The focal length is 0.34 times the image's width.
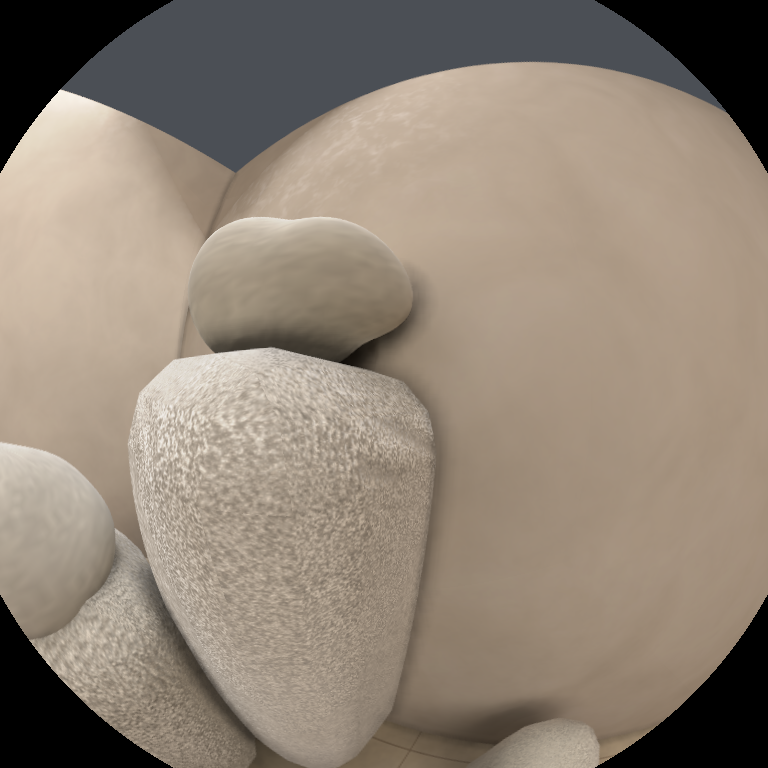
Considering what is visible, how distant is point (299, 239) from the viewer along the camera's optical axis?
0.284m

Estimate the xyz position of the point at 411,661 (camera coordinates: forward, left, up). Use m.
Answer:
(0.390, -0.068, -0.688)

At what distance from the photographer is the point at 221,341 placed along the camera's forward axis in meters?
0.329

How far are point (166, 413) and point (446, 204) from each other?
0.581 metres

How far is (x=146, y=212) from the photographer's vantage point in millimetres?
668

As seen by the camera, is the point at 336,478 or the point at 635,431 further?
the point at 635,431

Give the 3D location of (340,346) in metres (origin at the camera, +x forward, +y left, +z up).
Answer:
(0.406, 0.068, 0.059)

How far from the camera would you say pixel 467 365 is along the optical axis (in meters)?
0.417

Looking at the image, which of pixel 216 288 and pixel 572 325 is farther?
pixel 572 325

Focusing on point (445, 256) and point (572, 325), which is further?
point (445, 256)

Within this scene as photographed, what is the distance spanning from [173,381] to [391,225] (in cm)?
50.7

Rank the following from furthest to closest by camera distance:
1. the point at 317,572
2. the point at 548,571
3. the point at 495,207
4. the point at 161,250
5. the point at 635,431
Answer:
the point at 161,250, the point at 495,207, the point at 548,571, the point at 635,431, the point at 317,572

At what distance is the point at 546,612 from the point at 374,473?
0.467 meters

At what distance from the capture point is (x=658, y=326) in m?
0.261

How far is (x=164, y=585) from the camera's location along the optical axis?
7.30 inches

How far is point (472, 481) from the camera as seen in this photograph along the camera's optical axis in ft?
1.301

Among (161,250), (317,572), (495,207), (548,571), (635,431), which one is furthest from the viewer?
(161,250)

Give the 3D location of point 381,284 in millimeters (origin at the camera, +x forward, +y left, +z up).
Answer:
(344, 3, 136)

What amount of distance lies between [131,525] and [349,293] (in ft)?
4.526

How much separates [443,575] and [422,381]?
37.1 cm

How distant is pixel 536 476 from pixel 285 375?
1.256 feet

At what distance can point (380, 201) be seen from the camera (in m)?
0.525

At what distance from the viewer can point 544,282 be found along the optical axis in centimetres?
36.3
